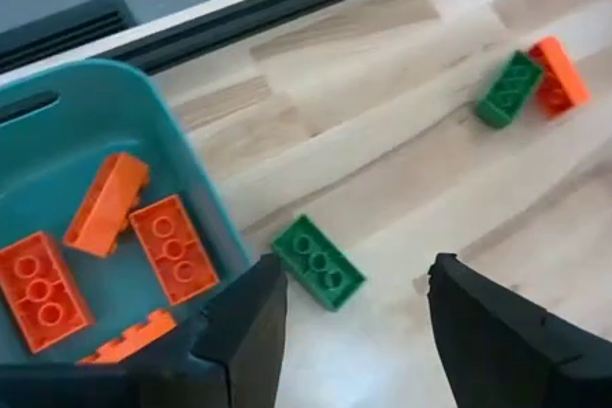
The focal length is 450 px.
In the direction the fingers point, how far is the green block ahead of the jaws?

Approximately 0.173m

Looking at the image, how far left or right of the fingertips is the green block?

Left by 0.011m

